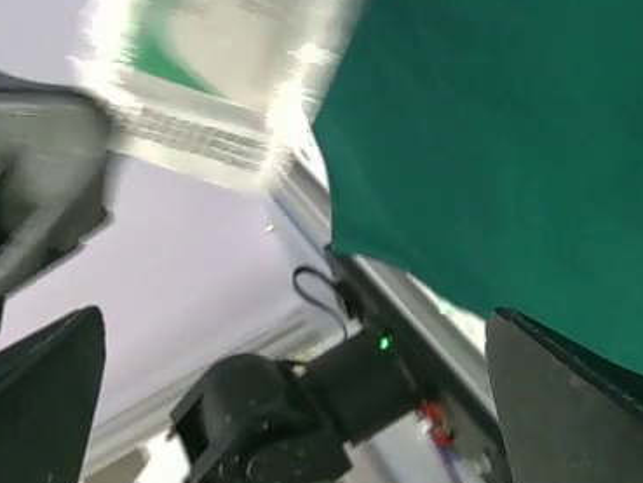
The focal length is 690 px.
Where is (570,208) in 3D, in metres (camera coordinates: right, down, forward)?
(0.074, -0.010, 0.206)

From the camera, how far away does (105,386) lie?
729mm

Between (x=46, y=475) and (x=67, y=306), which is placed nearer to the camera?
(x=46, y=475)

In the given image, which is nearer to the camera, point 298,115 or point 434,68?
point 298,115

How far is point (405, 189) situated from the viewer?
32.0 centimetres

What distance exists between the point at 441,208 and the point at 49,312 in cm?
47.7

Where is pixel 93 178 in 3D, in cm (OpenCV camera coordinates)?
(-6.4, -1.8, 19.1)

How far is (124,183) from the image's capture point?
2.024 ft

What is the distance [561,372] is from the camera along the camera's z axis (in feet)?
0.357

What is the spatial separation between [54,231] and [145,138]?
49 mm

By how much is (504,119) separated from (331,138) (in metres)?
0.182

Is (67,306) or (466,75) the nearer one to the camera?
(466,75)

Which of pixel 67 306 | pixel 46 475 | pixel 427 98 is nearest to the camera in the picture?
pixel 46 475

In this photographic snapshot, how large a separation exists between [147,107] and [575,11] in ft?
0.349

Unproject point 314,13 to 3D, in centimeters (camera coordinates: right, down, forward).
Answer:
(-0.2, -5.2, 15.6)

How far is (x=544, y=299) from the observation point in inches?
9.85

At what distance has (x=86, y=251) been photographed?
0.632m

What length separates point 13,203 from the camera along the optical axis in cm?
20.2

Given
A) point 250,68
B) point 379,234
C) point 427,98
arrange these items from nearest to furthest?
1. point 250,68
2. point 427,98
3. point 379,234

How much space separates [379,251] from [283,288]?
403 millimetres

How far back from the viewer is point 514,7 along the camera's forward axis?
7.20 inches

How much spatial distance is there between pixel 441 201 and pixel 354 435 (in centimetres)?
19.3

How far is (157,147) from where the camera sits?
0.178 meters
